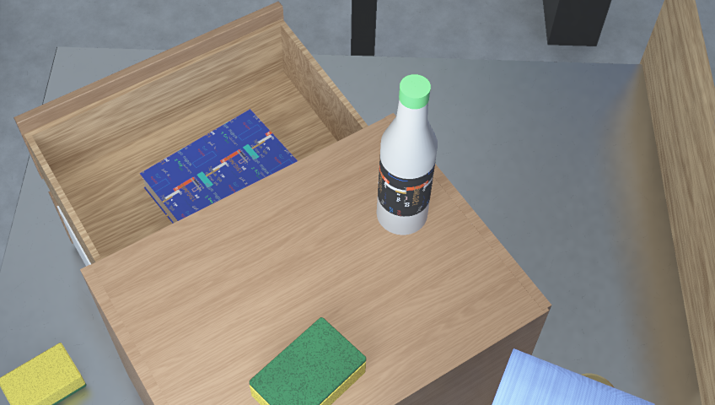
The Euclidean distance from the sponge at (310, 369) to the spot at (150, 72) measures 51 cm.
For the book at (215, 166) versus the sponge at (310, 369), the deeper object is the book.
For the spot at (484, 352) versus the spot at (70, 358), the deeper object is the spot at (70, 358).
